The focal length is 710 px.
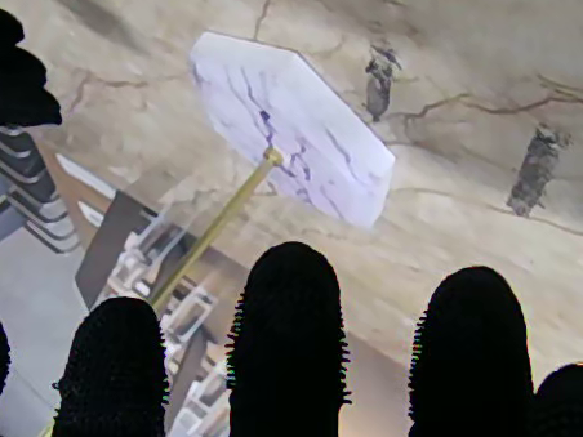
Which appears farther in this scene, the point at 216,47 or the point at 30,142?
the point at 30,142

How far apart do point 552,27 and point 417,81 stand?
56 mm

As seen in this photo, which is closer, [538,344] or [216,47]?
[216,47]

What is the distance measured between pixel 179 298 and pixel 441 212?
0.46 meters

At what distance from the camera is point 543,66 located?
17.2 centimetres

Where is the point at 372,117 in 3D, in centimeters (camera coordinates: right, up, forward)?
(2.7, 3.3, 24.8)

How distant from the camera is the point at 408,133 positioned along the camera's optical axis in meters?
0.24

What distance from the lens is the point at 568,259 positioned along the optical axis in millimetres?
236

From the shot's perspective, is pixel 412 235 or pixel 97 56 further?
pixel 97 56

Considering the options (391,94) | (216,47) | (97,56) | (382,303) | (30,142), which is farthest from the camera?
(30,142)

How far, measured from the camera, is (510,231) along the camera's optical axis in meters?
0.25

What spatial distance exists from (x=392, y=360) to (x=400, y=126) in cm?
36.1

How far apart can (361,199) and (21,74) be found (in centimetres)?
13.9

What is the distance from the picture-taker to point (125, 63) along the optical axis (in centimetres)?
38.2

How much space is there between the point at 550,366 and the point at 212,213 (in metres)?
0.30

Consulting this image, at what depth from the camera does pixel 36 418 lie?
67.3 cm

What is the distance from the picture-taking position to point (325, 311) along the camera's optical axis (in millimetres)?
128

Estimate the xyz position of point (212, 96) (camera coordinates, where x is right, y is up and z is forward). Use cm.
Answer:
(-3.2, 4.7, 28.8)

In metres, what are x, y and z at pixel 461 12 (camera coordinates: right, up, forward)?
(0.040, 0.048, 0.176)

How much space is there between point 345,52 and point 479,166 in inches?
2.15

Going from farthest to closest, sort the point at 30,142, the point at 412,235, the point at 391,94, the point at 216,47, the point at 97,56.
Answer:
the point at 30,142, the point at 97,56, the point at 412,235, the point at 216,47, the point at 391,94

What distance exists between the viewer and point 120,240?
77.1 cm

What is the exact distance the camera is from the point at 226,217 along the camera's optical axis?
0.938 feet
